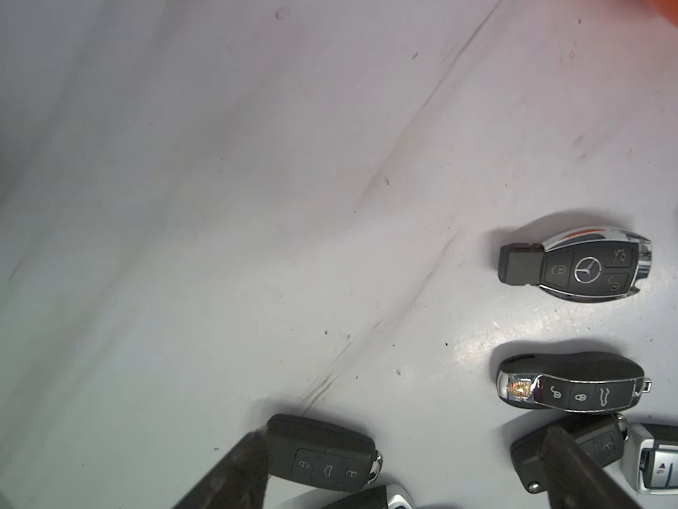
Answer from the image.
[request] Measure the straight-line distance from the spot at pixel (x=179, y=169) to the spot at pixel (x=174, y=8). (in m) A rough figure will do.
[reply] The distance from the spot at pixel (x=179, y=169) to the spot at pixel (x=174, y=8) is 0.06 meters.
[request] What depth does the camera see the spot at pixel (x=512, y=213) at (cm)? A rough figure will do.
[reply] The camera is separated from the spot at pixel (x=512, y=213) by 15 centimeters.
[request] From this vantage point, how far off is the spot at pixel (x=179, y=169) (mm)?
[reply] The depth of the spot at pixel (x=179, y=169) is 169 millimeters.
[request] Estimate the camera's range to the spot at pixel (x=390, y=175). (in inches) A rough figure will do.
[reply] Along the camera's viewing axis, the spot at pixel (x=390, y=175) is 6 inches out.
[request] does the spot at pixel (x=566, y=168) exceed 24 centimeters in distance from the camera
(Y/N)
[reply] N
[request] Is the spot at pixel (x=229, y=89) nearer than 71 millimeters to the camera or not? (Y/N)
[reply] N
